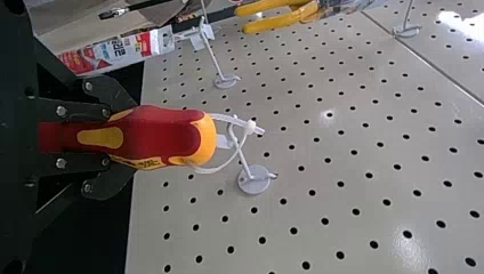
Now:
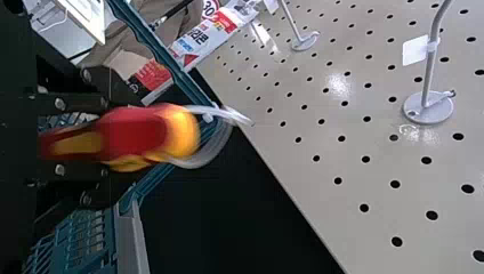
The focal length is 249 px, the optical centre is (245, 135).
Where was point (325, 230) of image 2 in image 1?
[134, 242]
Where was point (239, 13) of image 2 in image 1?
[162, 42]
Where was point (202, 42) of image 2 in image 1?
[119, 55]
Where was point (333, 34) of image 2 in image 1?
[248, 86]
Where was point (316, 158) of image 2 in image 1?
[167, 184]
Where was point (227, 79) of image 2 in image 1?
[157, 85]
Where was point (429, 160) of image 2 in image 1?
[227, 219]
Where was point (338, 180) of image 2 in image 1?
[168, 208]
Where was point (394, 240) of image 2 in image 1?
[168, 267]
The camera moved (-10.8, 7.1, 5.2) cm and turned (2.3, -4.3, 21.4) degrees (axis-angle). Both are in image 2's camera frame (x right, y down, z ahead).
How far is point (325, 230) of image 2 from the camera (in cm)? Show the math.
Match in image 1: (134, 242)
Lens distortion: small
With the camera's turn undone = (134, 242) rotated by (-2.3, 4.3, -21.4) degrees = (201, 281)
Disparity in x = 201 - 325 = -124 px
Pixels from centre = 201 - 245 = -44 px
Depth = (focal length * move right - pixels from centre * move ahead) / disparity = (249 * (-10.8) - (-44) * 5.2) / (-124) = (-2689.2 - (-228.8)) / (-124) = -2460.4 / (-124) = 19.8 cm
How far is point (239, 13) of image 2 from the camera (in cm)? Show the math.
Match in image 1: (162, 42)
Lens distortion: small
With the camera's turn undone = (162, 42) rotated by (-2.3, 4.3, -21.4) degrees = (158, 87)
Disparity in x = 158 - 239 = -81 px
Pixels from centre = 158 - 245 = -87 px
Depth = (focal length * move right - pixels from centre * move ahead) / disparity = (249 * (-10.8) - (-87) * 5.2) / (-81) = (-2689.2 - (-452.4)) / (-81) = -2236.8 / (-81) = 27.6 cm
